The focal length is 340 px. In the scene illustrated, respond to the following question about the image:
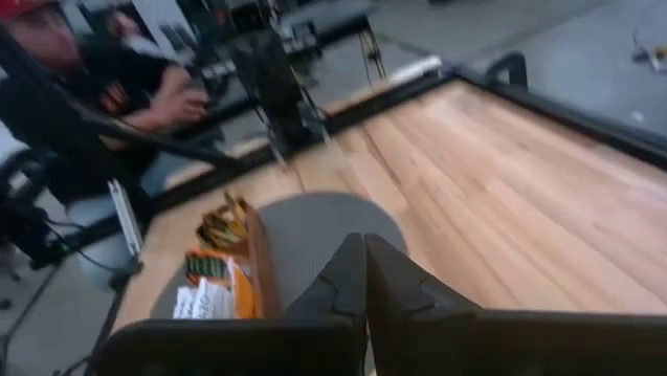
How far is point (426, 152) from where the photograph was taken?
560mm

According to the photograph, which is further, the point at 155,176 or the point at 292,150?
the point at 155,176

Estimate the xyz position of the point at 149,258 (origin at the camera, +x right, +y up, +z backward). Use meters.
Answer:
(-0.333, -0.127, -0.605)

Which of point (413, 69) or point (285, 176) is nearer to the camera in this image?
point (285, 176)

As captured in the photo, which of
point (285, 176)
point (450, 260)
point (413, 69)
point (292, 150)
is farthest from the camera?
point (413, 69)

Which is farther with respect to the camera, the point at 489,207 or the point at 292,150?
the point at 292,150

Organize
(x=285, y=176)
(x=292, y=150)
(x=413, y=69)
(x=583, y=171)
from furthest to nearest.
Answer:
(x=413, y=69) → (x=292, y=150) → (x=285, y=176) → (x=583, y=171)

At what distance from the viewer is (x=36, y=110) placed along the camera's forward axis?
0.588 m

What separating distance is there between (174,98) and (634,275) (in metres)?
1.021

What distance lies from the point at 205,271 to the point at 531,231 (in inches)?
15.05

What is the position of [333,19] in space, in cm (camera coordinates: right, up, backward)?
(0.0, 48.5, -97.3)

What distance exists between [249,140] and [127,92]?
412 mm

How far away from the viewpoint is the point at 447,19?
4.112m

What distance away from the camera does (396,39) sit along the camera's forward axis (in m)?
4.187

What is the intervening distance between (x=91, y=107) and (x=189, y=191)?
234mm

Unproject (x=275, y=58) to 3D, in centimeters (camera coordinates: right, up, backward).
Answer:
(-8.3, 18.7, -48.6)

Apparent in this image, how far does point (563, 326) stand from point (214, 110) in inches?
42.02

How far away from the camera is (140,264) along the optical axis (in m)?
0.591

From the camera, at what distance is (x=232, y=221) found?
1.634ft

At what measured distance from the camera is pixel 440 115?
63.9cm

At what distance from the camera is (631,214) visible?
346 millimetres

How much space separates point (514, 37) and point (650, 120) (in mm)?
1666

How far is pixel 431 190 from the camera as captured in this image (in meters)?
0.483
